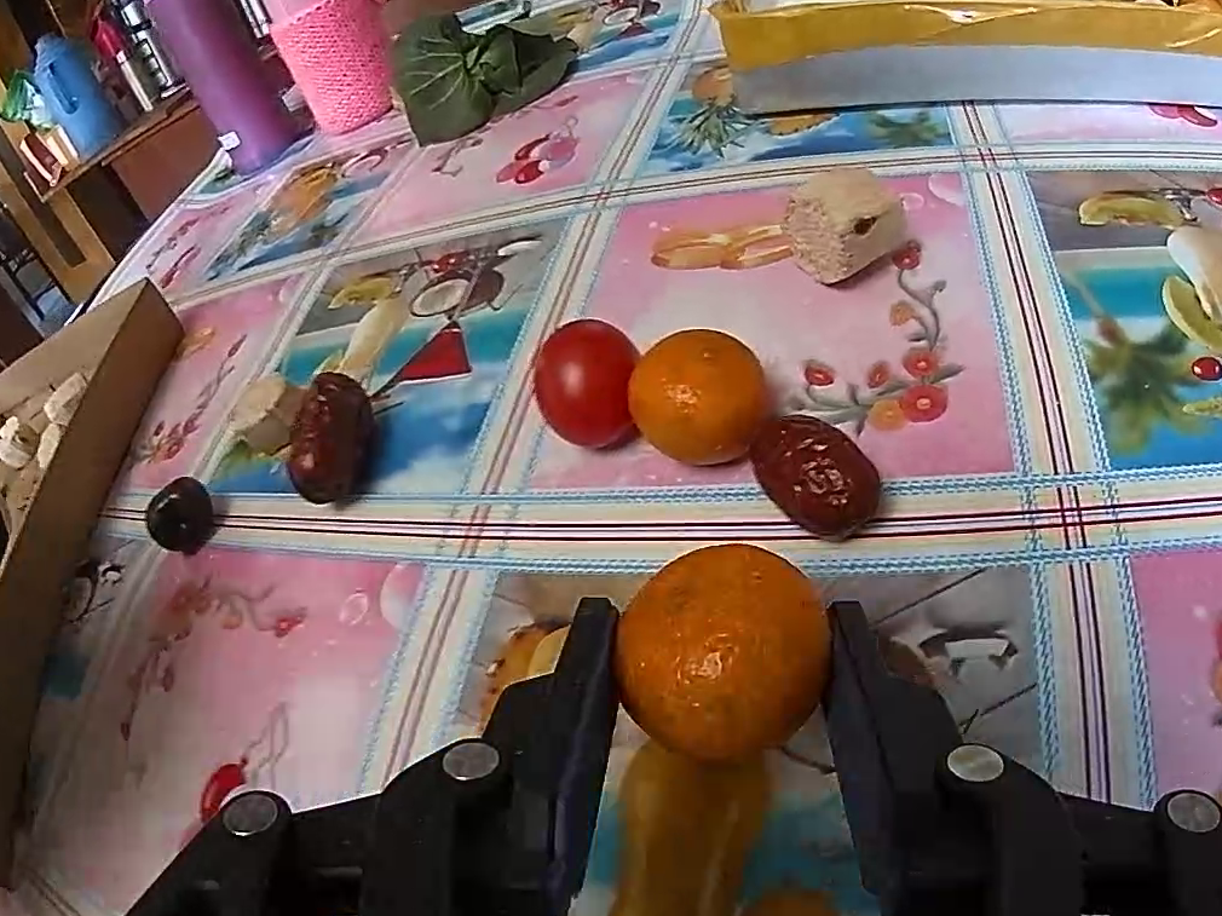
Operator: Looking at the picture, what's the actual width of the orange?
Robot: 3.5 cm.
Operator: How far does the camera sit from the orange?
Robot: 10.7 cm.
